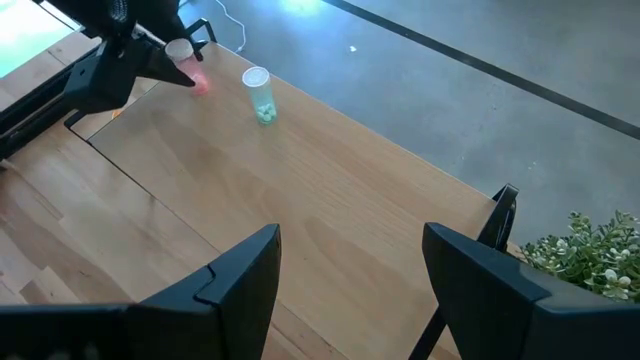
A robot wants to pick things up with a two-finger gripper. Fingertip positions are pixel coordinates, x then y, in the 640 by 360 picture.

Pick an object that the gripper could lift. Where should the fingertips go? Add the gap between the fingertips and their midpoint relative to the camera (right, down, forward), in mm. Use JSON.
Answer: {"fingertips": [[239, 102], [283, 91]], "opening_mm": 47, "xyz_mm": [-68, -88, 344]}

